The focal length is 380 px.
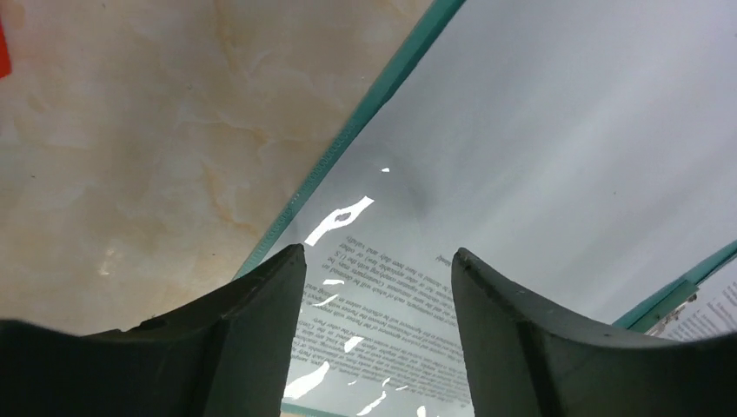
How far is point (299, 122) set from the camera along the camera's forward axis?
0.432ft

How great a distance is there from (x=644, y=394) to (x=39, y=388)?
69mm

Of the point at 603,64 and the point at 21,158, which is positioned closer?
the point at 21,158

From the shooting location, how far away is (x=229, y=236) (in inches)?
5.81

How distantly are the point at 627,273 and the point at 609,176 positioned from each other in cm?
8.2

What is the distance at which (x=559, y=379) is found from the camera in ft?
0.200

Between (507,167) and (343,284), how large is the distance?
92 mm

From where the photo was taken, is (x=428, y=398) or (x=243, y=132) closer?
(x=243, y=132)

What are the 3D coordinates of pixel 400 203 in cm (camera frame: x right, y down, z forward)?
(1.1, -0.2, 16.0)

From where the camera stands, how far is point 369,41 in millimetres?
124

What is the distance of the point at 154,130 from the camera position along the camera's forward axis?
0.121 m

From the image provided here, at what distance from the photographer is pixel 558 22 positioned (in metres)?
0.137

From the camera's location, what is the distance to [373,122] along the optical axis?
5.46 inches

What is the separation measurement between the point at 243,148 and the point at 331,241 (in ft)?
0.177

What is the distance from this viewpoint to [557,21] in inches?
5.38

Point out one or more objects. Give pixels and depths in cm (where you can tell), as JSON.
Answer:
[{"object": "glossy printed page", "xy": [391, 296], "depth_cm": 18.9}, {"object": "red scrap", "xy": [3, 48]}]

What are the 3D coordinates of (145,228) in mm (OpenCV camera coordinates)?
(-84, 8, 137)

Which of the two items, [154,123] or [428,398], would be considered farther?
[428,398]
